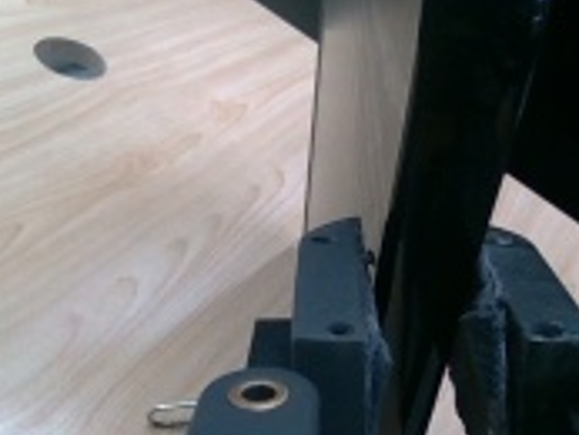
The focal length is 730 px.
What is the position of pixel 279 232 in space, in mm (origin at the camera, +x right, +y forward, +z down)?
(-6, 477, 10)

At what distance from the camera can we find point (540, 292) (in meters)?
0.087

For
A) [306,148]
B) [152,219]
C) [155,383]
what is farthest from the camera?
[306,148]

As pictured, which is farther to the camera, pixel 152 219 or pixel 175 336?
pixel 152 219

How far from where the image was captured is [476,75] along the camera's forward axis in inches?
2.94

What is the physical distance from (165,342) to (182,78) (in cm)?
25.7

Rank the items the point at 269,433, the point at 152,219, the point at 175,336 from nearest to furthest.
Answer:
the point at 269,433 < the point at 175,336 < the point at 152,219

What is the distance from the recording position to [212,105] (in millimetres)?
556

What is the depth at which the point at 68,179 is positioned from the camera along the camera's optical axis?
0.438 m

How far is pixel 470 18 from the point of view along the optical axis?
0.072 m

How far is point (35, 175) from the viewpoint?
430 mm

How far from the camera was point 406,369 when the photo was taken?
9.0 centimetres

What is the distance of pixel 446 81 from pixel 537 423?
0.038 metres

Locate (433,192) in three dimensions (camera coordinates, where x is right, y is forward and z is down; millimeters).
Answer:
(16, 80, -3)

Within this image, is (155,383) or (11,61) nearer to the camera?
(155,383)

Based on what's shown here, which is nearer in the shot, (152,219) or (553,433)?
(553,433)

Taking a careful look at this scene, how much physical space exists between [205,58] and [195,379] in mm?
318

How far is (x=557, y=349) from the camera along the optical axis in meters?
0.076

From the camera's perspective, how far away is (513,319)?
0.081 metres

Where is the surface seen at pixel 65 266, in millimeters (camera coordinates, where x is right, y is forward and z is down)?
(-117, 388, 26)

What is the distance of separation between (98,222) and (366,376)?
14.25 inches

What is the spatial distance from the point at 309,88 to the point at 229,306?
0.279 meters
